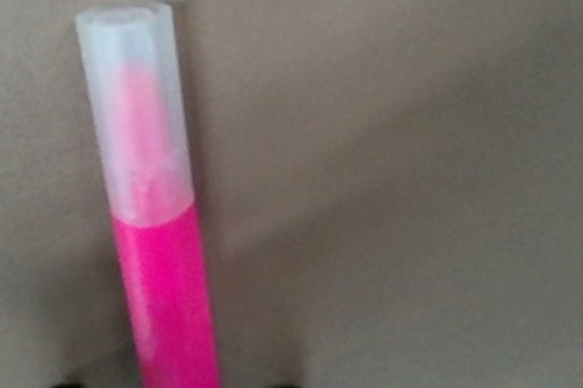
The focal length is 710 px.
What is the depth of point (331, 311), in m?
0.145
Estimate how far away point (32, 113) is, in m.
0.127
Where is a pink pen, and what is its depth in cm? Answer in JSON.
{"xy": [125, 43], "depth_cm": 11.4}
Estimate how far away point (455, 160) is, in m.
0.130
